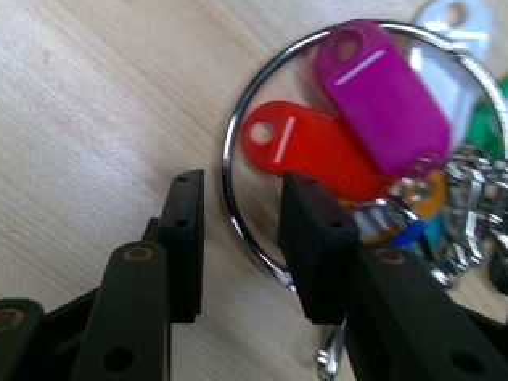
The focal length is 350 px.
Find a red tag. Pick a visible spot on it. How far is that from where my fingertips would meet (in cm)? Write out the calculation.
Where the fingertips would meet: at (242, 208), depth ≈ 11.2 cm
Red tag: at (296, 140), depth ≈ 10.6 cm
Forward = object depth - fingertip depth = 10.6 - 11.2 = -0.6 cm
Right of the fingertips ≈ 1.6 cm
Down from the fingertips ≈ -2.1 cm
Distance = sqrt(forward^2 + right^2 + down^2) = sqrt((-0.6)^2 + 1.6^2 + (-2.1)^2) = 2.7 cm
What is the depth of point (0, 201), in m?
0.112
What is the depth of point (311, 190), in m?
0.084
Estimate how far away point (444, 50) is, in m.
0.102
